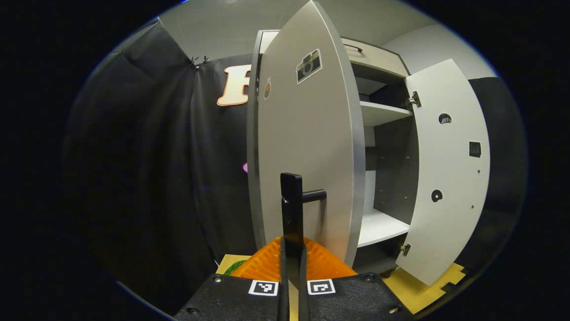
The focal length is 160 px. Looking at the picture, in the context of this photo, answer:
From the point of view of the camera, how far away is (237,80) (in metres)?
0.59

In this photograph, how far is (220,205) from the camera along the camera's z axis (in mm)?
587

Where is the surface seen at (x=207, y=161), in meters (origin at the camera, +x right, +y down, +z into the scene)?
(-0.309, 0.002, 0.575)

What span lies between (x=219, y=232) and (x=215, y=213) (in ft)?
0.34

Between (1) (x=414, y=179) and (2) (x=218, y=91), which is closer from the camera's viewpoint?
(1) (x=414, y=179)

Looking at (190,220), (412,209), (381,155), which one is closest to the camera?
(412,209)

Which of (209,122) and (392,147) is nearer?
(392,147)

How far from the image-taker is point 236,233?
59.7 centimetres

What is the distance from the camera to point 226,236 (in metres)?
0.59

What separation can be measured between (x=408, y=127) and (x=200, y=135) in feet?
2.32

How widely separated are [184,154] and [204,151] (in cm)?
9.2

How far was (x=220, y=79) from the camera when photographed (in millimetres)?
573

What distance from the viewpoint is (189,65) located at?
54.1 cm

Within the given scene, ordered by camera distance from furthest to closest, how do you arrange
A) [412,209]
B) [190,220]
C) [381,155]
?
[190,220], [381,155], [412,209]

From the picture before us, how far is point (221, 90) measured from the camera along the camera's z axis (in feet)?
1.90

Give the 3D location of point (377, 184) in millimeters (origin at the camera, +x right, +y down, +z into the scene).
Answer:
(299, 85, 442)

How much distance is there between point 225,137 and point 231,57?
0.46 meters

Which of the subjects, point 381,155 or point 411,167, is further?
point 381,155

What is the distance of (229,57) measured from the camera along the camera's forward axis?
56.8cm

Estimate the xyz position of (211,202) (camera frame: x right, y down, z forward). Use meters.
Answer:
(-0.304, 0.193, 0.580)

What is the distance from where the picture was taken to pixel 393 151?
364 mm

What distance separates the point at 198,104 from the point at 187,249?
74.1 centimetres

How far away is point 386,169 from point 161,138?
31.82 inches
